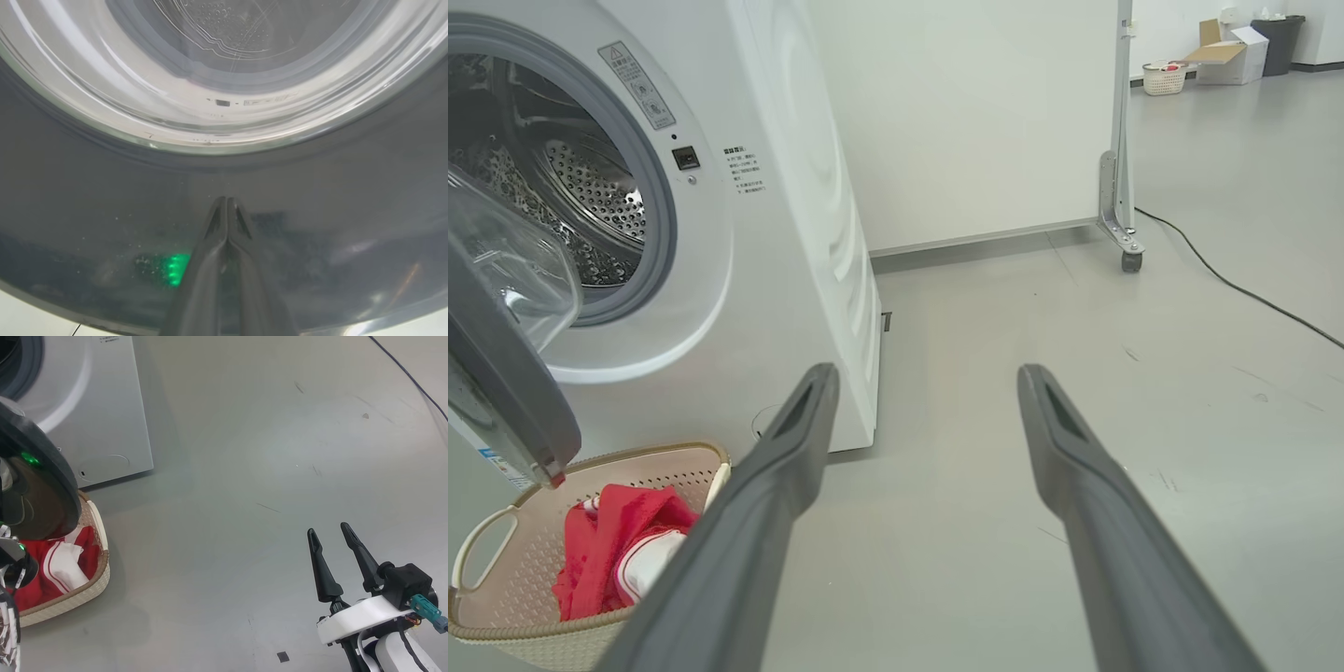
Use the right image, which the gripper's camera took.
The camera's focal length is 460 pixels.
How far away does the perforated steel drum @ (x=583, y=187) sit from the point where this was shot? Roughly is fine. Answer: Measured from the camera, the perforated steel drum @ (x=583, y=187) is 50 centimetres away.
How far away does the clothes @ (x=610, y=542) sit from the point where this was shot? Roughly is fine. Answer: Measured from the camera, the clothes @ (x=610, y=542) is 50 centimetres away.
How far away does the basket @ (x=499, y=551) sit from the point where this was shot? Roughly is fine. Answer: Measured from the camera, the basket @ (x=499, y=551) is 52 centimetres away.
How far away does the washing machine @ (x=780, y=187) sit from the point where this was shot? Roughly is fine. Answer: Measured from the camera, the washing machine @ (x=780, y=187) is 46 centimetres away.
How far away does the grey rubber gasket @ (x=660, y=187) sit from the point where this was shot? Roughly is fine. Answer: Measured from the camera, the grey rubber gasket @ (x=660, y=187) is 47 centimetres away.
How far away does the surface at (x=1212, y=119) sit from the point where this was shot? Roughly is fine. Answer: Measured from the camera, the surface at (x=1212, y=119) is 193 centimetres away.
